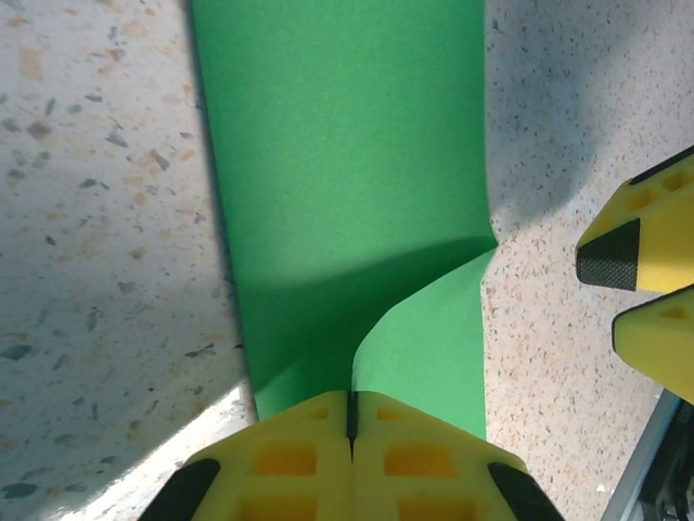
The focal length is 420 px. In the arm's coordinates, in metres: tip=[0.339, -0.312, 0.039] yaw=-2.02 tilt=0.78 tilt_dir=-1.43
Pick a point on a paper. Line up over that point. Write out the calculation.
Paper: at (347, 142)
Spot straight below the gripper: (294, 383)
Error right in the picture ≈ 0.017 m
Error up in the picture ≈ 0.065 m
Picture right, in the arm's axes = (cos(yaw), sin(yaw)) = (cos(-2.02), sin(-2.02)) = (-0.434, -0.901)
Picture up, in the arm's axes = (-sin(yaw), cos(yaw)) = (0.901, -0.434)
Move = error right * picture right + error up * picture up = 0.017 * (-0.434, -0.901) + 0.065 * (0.901, -0.434) = (0.051, -0.044) m
Goal = tip + move = (0.339, -0.312) + (0.051, -0.044) = (0.390, -0.356) m
Distance to move = sqrt(0.051^2 + (-0.044)^2) = 0.067 m
Lined up before moving (within 0.02 m)? 0.067 >= 0.02, so no
